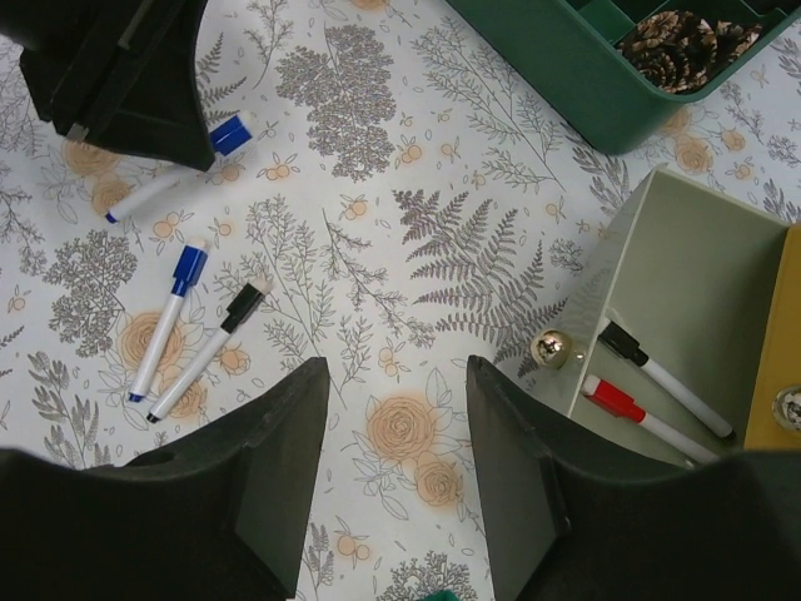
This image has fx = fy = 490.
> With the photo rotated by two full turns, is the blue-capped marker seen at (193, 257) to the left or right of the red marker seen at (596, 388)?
Left.
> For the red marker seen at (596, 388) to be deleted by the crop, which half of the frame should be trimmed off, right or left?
Right.
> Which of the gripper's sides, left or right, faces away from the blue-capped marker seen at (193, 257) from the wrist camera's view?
Right.
